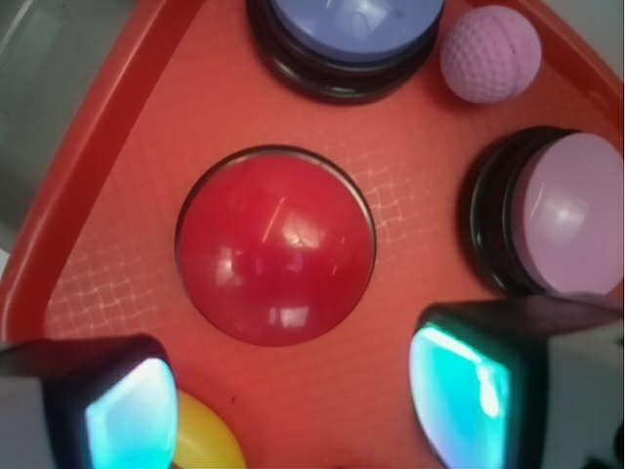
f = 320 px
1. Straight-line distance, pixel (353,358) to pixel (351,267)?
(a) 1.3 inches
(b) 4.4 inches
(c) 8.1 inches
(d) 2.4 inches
(d) 2.4 inches
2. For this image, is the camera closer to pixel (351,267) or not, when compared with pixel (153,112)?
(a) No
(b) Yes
(b) Yes
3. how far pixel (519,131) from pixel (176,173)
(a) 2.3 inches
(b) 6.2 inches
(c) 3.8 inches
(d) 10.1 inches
(b) 6.2 inches
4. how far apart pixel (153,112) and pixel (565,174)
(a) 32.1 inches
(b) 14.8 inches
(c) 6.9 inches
(c) 6.9 inches
